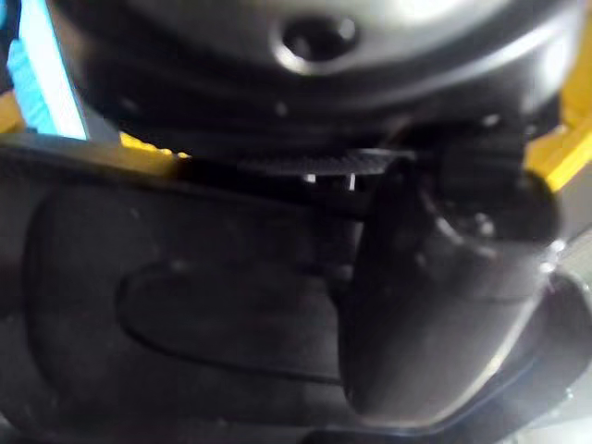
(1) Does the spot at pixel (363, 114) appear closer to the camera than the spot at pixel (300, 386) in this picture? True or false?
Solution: true
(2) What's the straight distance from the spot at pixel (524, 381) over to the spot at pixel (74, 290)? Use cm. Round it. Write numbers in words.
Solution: twenty centimetres
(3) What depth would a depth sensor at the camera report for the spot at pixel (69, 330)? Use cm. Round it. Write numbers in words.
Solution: ten centimetres
